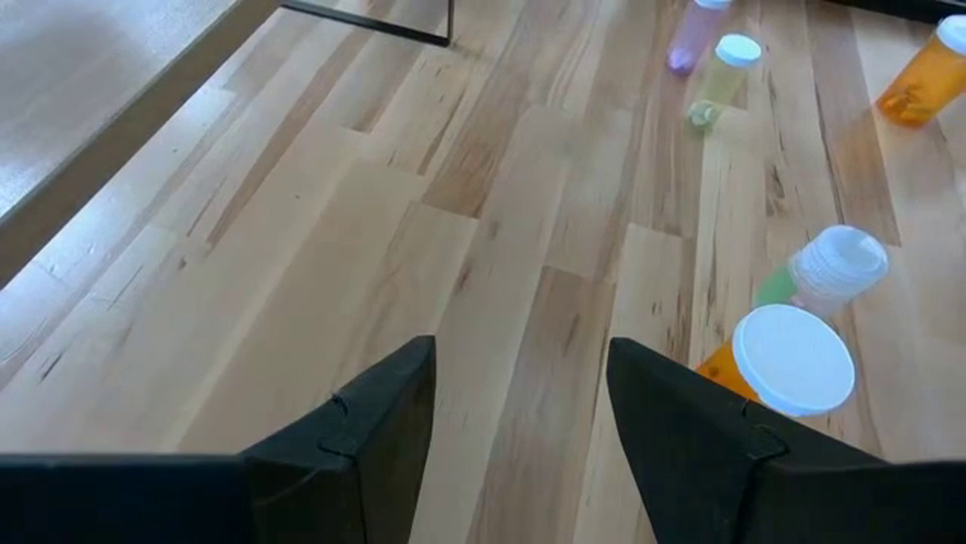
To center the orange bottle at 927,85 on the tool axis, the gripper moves 314 millimeters to the right and 66 millimeters up.
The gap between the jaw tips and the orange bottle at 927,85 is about 431 millimeters.
